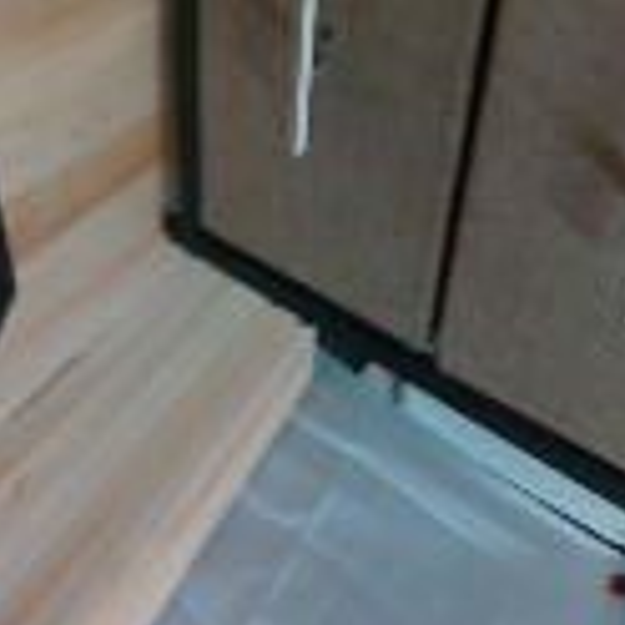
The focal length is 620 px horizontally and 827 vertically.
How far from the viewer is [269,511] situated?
0.90m

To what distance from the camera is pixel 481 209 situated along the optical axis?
0.42m

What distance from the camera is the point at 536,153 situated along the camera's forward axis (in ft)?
1.29

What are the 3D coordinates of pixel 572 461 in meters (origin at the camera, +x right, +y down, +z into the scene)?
(0.181, 0.078, 0.438)

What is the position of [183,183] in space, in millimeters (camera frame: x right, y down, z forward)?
(-111, -83, 538)

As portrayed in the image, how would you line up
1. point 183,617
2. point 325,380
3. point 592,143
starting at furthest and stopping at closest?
point 325,380 → point 183,617 → point 592,143

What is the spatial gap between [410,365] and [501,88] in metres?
0.17

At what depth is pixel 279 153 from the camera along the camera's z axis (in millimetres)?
488

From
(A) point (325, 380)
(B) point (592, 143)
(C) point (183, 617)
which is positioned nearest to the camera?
(B) point (592, 143)

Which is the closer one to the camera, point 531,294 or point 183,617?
point 531,294

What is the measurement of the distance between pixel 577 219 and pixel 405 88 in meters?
0.13

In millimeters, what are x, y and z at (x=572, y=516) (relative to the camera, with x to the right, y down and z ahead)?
(420, 248, 1015)

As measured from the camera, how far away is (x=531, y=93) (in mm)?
384

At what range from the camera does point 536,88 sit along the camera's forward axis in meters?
0.38

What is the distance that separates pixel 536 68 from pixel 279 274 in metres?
0.24

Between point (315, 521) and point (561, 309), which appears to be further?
point (315, 521)

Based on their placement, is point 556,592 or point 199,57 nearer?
point 199,57

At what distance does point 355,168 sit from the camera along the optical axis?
0.46 metres

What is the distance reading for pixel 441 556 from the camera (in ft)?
2.98

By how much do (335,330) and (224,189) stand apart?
0.429 feet

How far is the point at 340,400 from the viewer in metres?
1.07

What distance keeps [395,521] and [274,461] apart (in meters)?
0.20

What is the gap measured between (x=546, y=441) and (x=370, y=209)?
177mm
